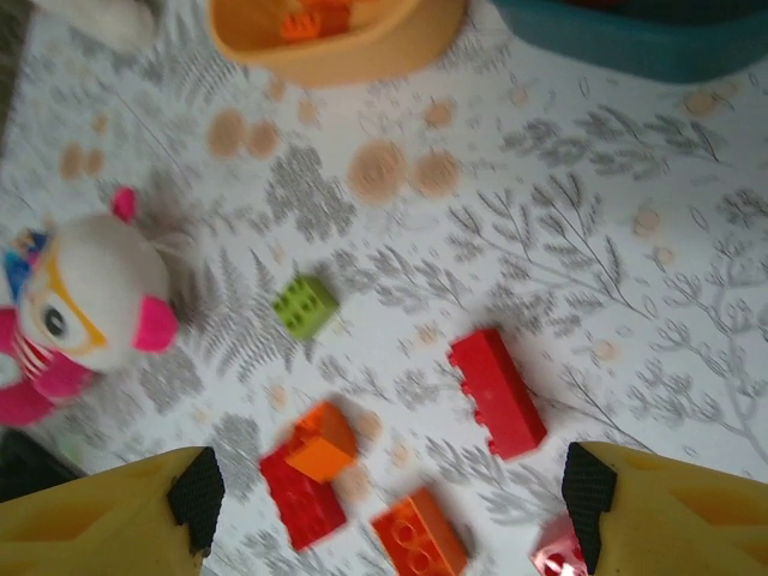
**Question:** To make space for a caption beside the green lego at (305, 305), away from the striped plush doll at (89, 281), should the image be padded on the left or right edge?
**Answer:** right

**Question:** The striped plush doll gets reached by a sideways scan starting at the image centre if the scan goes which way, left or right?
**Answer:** left

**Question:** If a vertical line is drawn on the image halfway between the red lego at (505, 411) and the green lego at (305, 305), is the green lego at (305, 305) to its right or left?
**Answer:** left

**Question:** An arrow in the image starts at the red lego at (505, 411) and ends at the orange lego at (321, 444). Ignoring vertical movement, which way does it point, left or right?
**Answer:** left

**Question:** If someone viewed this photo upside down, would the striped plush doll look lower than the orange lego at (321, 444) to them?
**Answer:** yes

